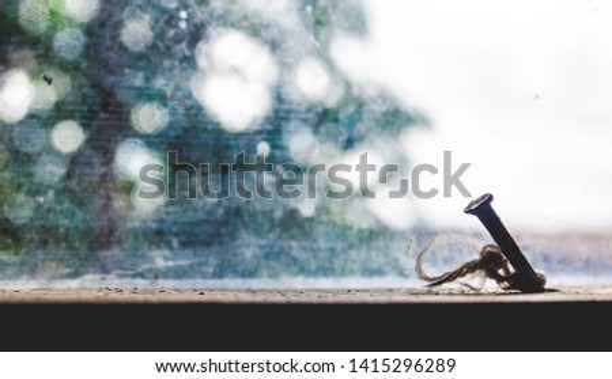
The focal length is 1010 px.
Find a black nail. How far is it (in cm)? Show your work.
Position in the image: (506, 243)
Endpoints: (476, 199), (537, 291)
Apparent size = sqrt((537 - 476)^2 + (291 - 199)^2) = 110 px
Real size: about 5.7 cm
Distance = focal length * real size / apparent size = 1010 * 5.7 / 110 = 52.3 cm
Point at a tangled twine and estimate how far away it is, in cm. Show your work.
Position in the image: (473, 266)
Endpoints: (410, 250), (544, 277)
Apparent size = sqrt((544 - 410)^2 + (277 - 250)^2) = 137 px
Real size: about 7.1 cm
Distance = focal length * real size / apparent size = 1010 * 7.1 / 137 = 52.3 cm
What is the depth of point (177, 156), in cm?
57.0
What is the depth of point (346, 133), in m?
0.577
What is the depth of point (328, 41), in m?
0.579
